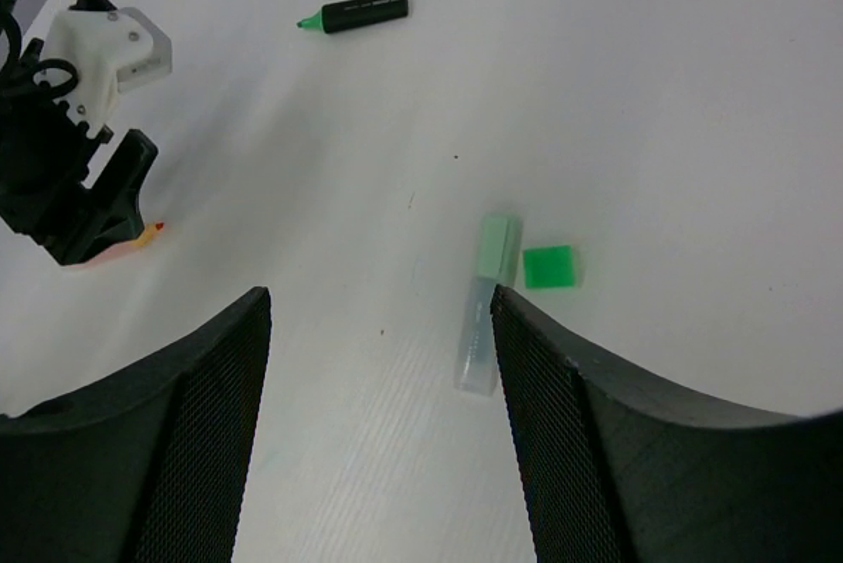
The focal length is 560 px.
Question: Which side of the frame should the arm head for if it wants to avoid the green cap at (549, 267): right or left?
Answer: left

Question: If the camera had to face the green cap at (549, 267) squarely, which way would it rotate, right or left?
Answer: right

